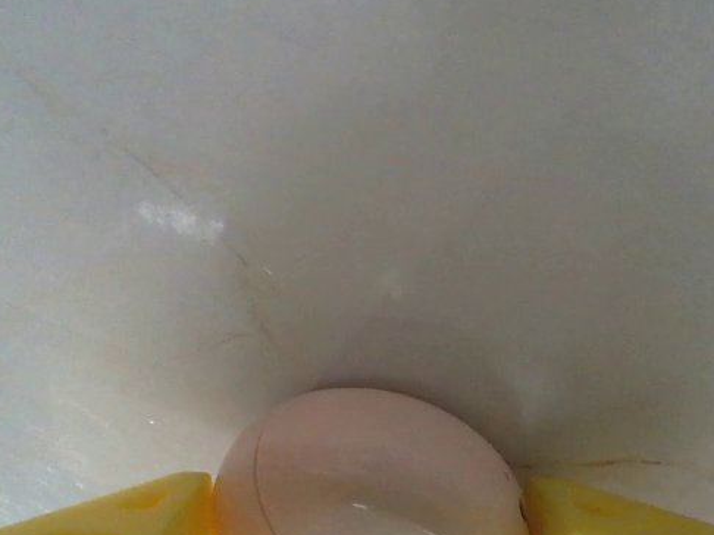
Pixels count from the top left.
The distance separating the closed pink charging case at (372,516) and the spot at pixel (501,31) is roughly 2.4 inches.
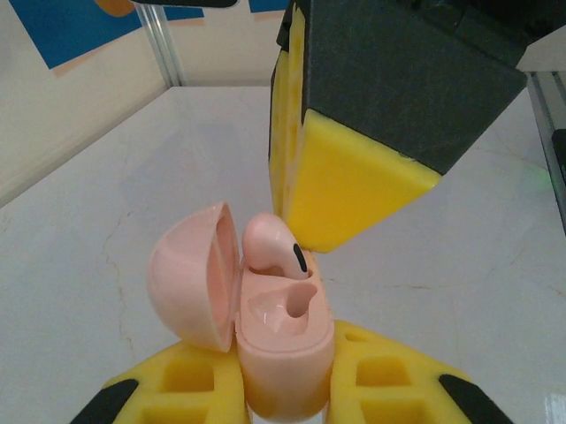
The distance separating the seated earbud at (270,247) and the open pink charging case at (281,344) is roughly 0.9 inches.
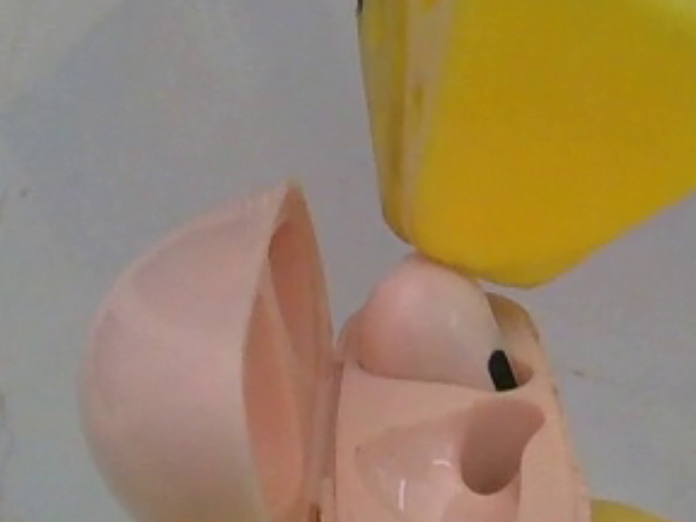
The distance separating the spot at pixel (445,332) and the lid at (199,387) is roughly 1.1 inches.
